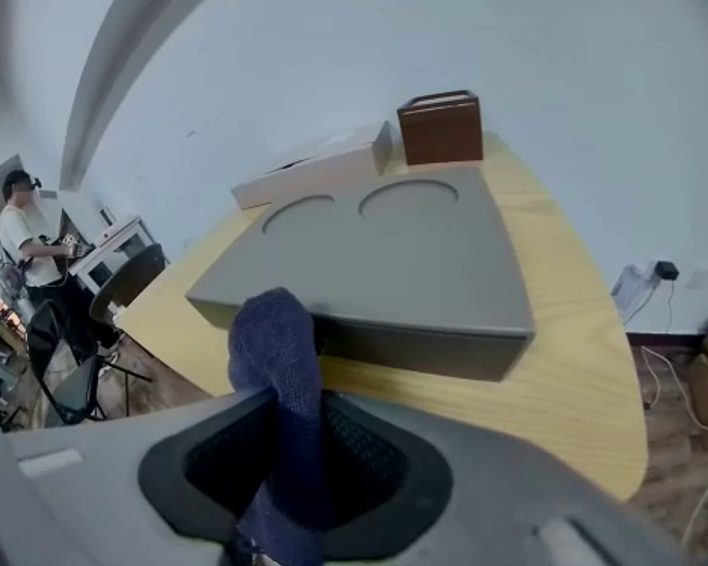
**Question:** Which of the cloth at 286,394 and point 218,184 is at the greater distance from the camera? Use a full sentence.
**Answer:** Measured from the camera, the farther of the cloth at 286,394 and point 218,184 is point 218,184.

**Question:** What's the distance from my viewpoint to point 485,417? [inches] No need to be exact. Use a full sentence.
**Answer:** The depth of point 485,417 is 4 in.

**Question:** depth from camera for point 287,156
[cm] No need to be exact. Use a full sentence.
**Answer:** The camera sees point 287,156 at a depth of 47 cm.

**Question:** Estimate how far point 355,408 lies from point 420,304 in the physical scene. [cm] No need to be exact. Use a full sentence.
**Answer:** Point 420,304 and point 355,408 sit about 5 cm from each other.

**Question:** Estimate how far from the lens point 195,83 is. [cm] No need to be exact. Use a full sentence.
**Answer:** Relative to the camera, point 195,83 sits at a depth of 47 cm.

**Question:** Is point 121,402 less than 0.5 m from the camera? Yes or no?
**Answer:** no

